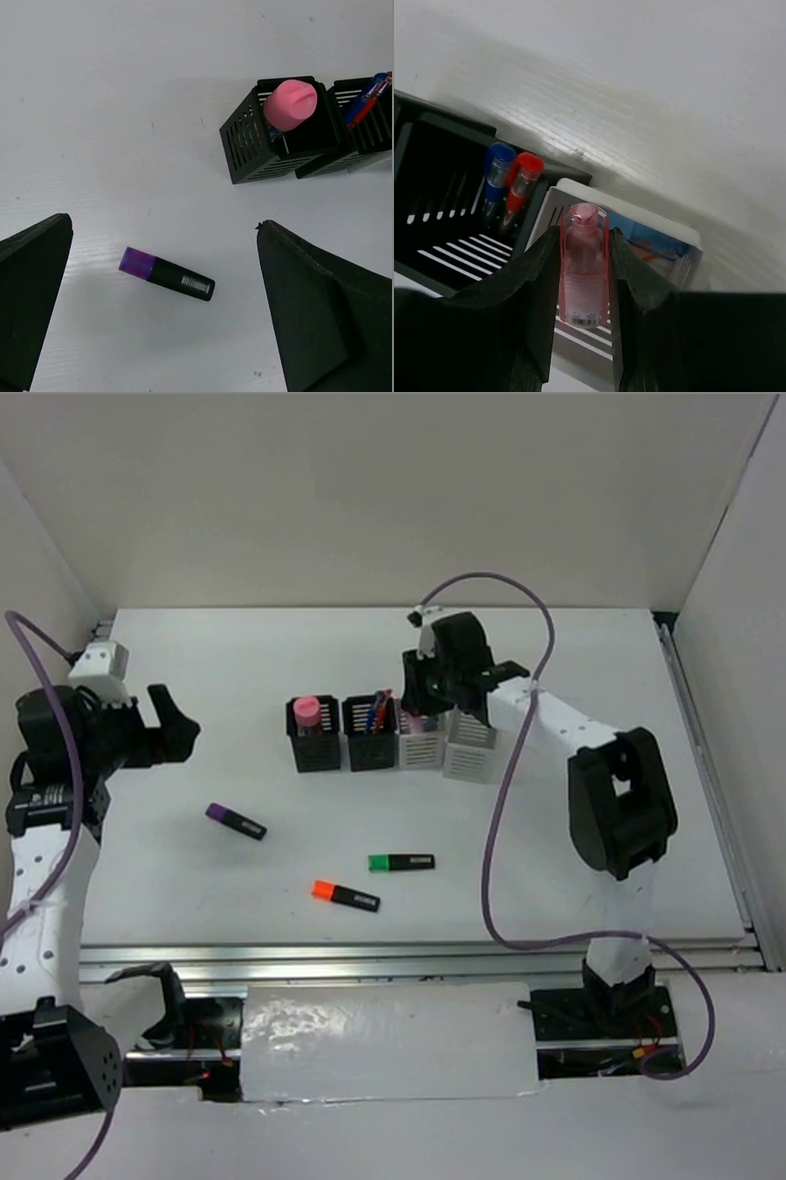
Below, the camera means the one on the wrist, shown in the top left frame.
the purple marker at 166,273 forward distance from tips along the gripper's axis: 7.4cm.
